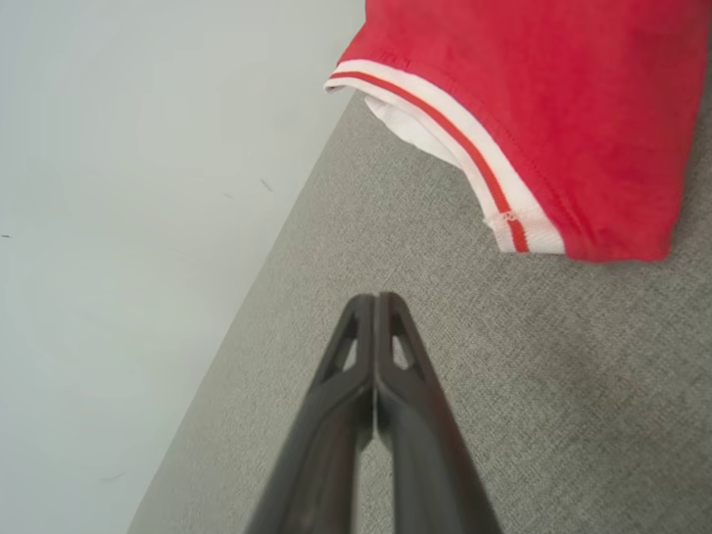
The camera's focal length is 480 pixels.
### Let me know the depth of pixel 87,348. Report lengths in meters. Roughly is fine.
0.61 m

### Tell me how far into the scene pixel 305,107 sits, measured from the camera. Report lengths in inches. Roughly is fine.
21 in

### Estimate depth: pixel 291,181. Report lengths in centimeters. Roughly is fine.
57 cm

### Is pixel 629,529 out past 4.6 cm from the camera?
yes

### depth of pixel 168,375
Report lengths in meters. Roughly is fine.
0.65 m

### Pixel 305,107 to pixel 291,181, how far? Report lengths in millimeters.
83 mm

